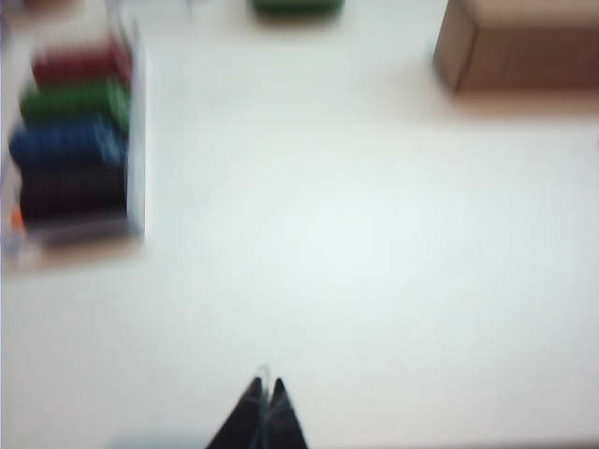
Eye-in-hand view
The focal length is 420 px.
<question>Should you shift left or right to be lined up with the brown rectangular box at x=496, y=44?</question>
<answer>right</answer>
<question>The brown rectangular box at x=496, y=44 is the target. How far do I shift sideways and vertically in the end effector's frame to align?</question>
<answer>5.4 inches right, 1.8 inches up</answer>
